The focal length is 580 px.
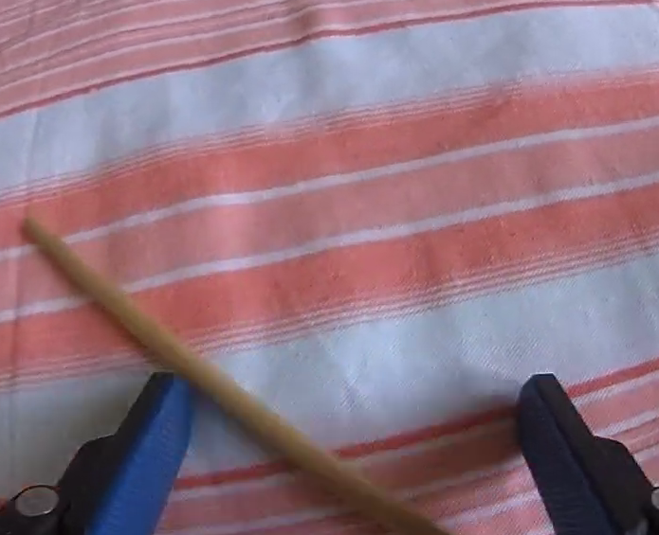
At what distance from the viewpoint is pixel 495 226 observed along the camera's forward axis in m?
0.135

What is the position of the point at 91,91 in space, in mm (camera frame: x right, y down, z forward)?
(-69, -50, 154)

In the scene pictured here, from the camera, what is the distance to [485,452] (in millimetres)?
116

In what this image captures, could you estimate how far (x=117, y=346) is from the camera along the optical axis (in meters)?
0.127

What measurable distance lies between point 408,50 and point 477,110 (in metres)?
0.027

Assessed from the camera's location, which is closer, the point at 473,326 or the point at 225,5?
the point at 473,326

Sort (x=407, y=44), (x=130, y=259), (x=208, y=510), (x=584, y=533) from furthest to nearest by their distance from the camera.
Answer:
(x=407, y=44) > (x=130, y=259) > (x=208, y=510) > (x=584, y=533)

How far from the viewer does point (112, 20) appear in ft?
0.537

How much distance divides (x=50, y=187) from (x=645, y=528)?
151 mm

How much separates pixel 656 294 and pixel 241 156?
10.9cm

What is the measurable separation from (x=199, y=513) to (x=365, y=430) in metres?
0.039

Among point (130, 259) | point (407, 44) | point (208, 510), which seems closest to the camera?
point (208, 510)

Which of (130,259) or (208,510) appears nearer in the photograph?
(208,510)

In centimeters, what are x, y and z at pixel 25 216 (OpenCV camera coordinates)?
(-8.1, -1.3, 14.0)

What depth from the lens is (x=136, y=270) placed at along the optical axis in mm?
134

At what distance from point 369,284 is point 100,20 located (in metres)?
0.121

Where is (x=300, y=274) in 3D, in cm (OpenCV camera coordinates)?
(-0.7, 0.2, 13.2)

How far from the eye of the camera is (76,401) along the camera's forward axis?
0.122 m

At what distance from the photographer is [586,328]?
12.5 centimetres

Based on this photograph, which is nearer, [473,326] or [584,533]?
[584,533]

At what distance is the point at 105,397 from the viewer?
123 mm

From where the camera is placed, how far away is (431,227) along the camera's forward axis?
0.136m
